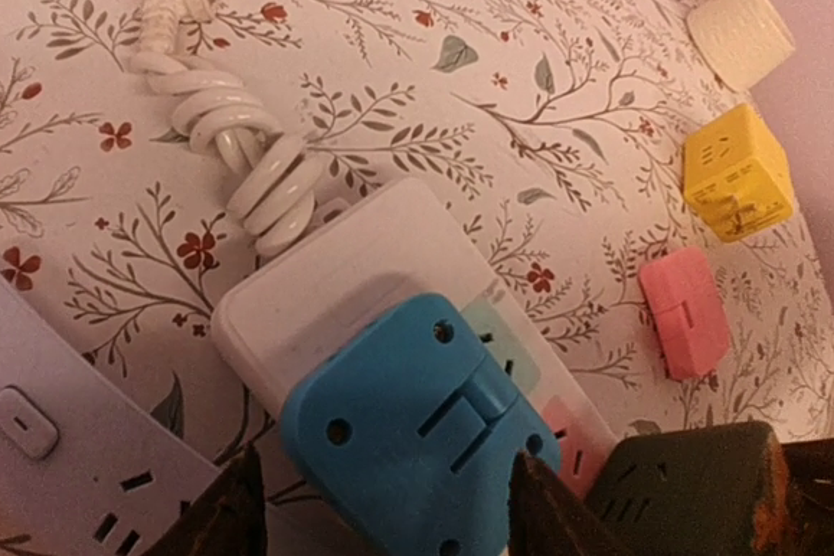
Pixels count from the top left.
Prompt: how far till the fingertips are even with the yellow cube located at (738, 173)
(in inches)
Response: I'd say 6.7 inches.

Prompt: left or right of the jaws: the yellow cube located at (738, 173)
Response: I'm going with right.

Prompt: alignment move for the blue plug located at (408, 427), in inches?
Response: Translate 0.2 inches right and 0.1 inches up.

Prompt: If I wanted my jaws lined up with the white socket strip located at (52, 441), how far would I slide sideways, in inches?
Response: 3.0 inches left to line up with the white socket strip located at (52, 441).

Prompt: How far in front of the end effector tip, along its axis, is the blue plug located at (408, 427), in inches?
Response: 0.5 inches or so.

